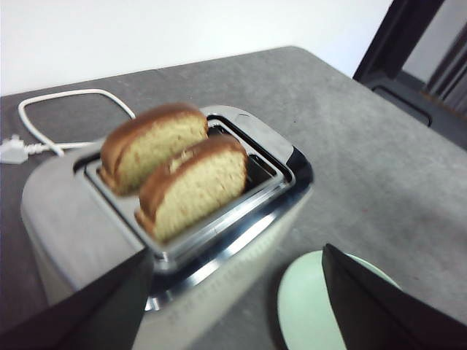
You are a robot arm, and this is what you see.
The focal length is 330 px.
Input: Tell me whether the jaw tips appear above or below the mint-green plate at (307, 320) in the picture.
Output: The jaw tips appear above the mint-green plate at (307, 320) in the picture.
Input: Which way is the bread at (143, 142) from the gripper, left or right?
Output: I'd say left.
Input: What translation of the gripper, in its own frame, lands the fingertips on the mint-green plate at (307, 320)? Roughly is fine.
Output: The gripper should go 0.09 meters right, 0.25 meters down and 0.23 meters forward.
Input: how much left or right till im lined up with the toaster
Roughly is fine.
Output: Close to 0.11 meters left.
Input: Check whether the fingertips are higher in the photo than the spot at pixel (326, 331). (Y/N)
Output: Y.
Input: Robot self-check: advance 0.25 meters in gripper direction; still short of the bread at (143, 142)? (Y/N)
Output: N
